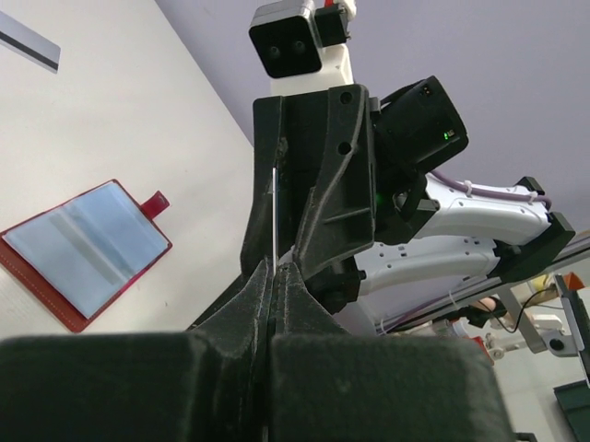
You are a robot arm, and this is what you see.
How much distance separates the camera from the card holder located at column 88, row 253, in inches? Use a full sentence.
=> Measured from the camera, the card holder located at column 88, row 253 is 13.4 in away.
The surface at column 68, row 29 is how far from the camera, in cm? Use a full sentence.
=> The surface at column 68, row 29 is at a depth of 48.0 cm.
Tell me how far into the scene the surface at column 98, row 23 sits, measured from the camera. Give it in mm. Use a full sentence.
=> Measured from the camera, the surface at column 98, row 23 is 540 mm away.
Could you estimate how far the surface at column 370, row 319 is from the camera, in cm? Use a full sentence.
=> The surface at column 370, row 319 is at a depth of 82.1 cm.
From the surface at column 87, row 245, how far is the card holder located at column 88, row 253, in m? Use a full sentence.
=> The card holder located at column 88, row 253 lies at a distance from the surface at column 87, row 245 of about 0.009 m.
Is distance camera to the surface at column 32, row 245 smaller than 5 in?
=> No.
